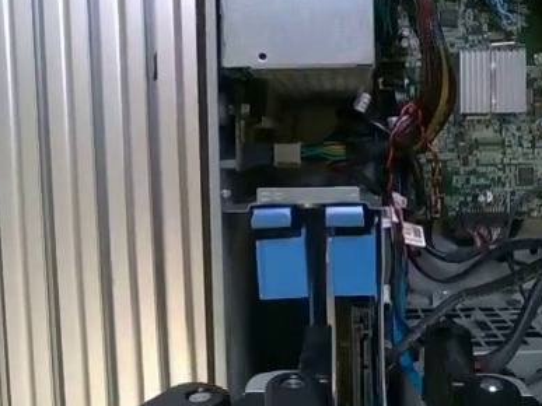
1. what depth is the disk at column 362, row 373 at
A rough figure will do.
approx. 25 cm
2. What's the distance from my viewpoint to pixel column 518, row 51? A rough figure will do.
approx. 34 cm
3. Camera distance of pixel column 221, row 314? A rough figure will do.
approx. 24 cm
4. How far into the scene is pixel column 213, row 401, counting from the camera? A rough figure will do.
approx. 11 cm
